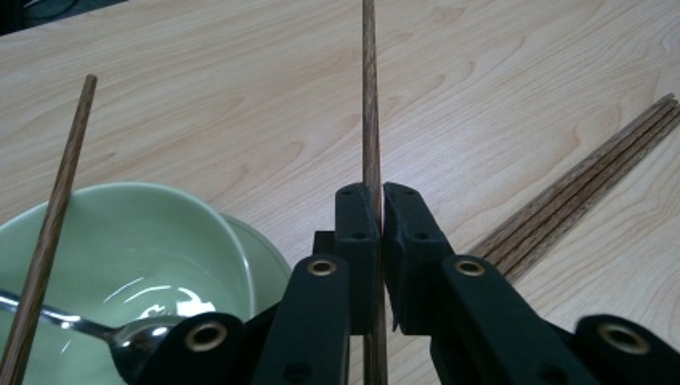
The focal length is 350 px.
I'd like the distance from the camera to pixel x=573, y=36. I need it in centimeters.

31.8 centimetres.

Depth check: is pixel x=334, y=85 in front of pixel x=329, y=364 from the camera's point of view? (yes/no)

No.

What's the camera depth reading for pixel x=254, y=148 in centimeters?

24.7 centimetres.

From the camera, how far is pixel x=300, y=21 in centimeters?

32.1 centimetres.

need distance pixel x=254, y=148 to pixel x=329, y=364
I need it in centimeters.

21.4 centimetres.

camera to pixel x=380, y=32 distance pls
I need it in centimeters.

31.4 centimetres.

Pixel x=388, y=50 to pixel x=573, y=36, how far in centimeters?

17.4 centimetres.

